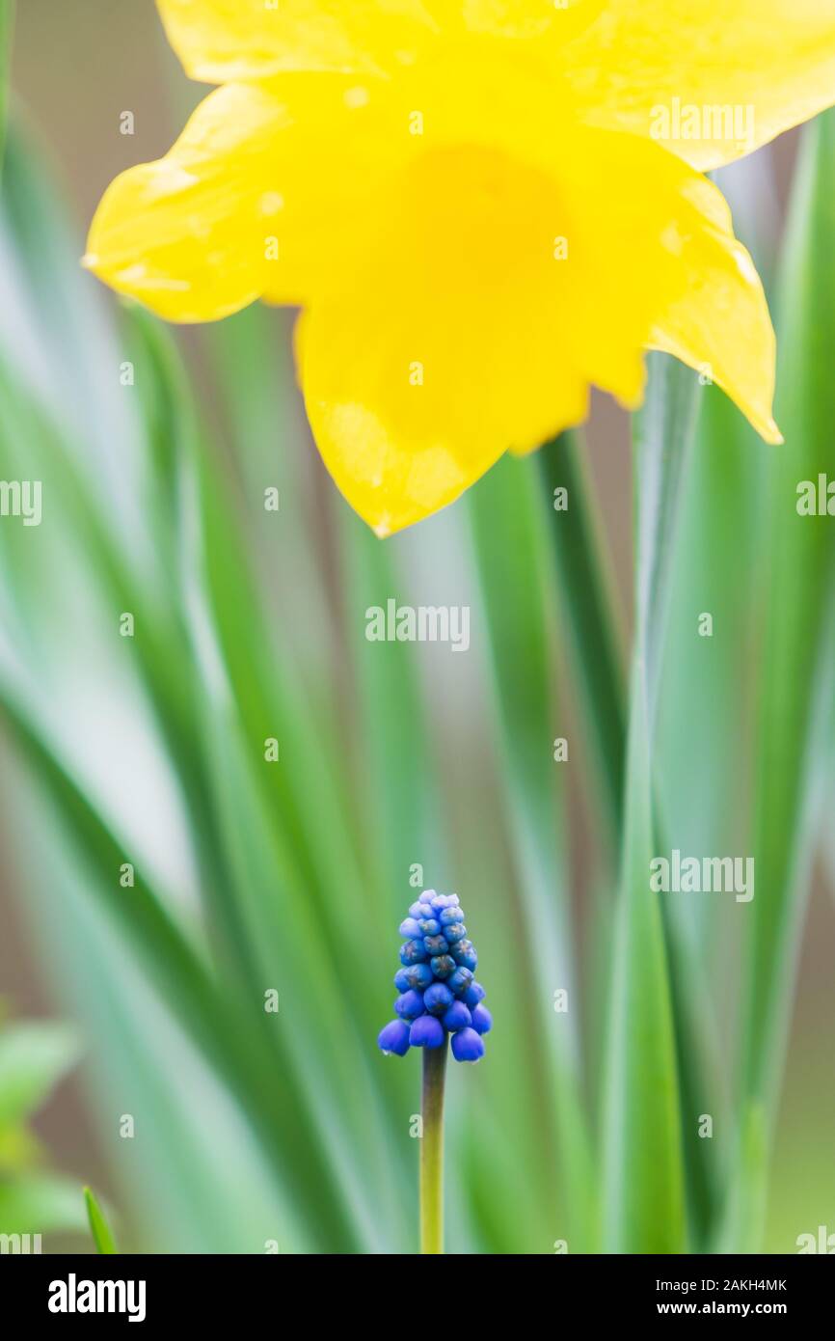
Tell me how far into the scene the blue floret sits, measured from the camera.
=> 0.268 meters
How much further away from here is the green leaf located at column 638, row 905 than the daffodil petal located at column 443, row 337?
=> 0.057 meters
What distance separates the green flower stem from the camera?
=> 0.255 meters
